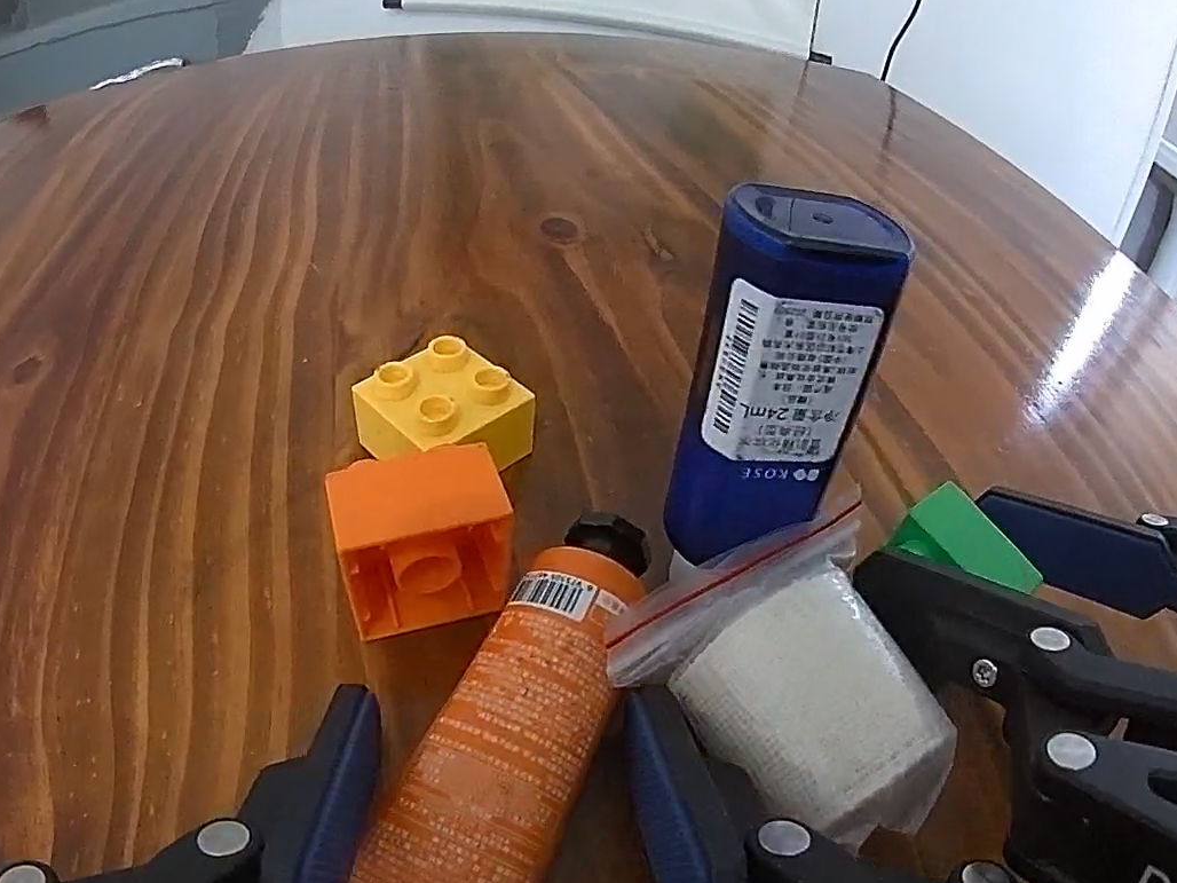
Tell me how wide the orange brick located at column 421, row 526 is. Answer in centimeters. Approximately 3.2 cm.
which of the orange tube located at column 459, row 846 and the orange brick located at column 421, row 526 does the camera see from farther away I'd go with the orange brick.
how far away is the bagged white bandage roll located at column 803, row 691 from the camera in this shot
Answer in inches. It's roughly 3.9 in from the lens.
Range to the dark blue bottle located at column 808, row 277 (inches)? 3.4 in from the camera.
